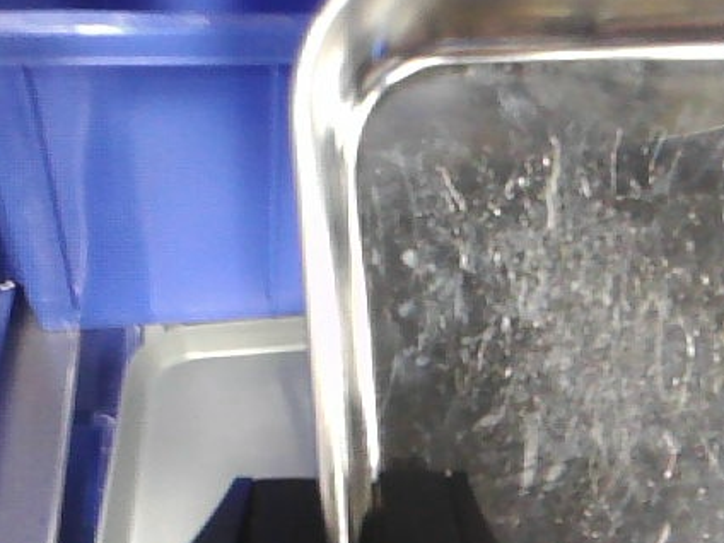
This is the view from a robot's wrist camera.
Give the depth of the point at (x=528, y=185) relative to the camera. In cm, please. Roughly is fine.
approximately 18 centimetres

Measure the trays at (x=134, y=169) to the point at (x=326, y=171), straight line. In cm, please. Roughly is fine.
approximately 22 centimetres

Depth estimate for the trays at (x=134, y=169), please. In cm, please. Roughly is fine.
approximately 36 centimetres

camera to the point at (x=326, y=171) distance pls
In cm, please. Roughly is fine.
approximately 17 centimetres

